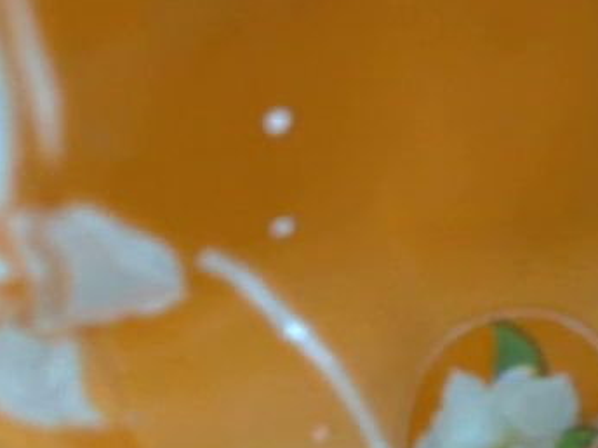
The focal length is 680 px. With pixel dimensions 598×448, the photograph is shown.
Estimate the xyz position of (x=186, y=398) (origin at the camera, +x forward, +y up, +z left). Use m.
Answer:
(0.053, -0.014, 0.009)

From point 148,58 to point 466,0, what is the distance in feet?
0.068

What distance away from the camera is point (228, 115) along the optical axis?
0.046 meters

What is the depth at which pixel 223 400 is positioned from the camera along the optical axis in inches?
2.10

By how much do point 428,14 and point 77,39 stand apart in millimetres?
22

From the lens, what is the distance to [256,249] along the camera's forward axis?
1.94 inches

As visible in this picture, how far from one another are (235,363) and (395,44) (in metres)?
0.026

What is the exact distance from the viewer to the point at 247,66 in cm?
4.5

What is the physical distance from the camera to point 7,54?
47mm

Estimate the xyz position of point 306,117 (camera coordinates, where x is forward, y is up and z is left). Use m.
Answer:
(0.046, 0.007, -0.001)

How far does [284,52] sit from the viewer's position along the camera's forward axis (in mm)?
45

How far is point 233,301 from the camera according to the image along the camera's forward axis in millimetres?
51

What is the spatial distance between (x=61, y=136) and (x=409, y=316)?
0.089 feet

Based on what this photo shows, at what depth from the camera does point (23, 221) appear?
0.051 metres

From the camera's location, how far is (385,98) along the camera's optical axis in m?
0.046

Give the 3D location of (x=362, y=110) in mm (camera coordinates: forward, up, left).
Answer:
(46, 8, -4)

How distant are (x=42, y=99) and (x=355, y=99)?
2.0 cm
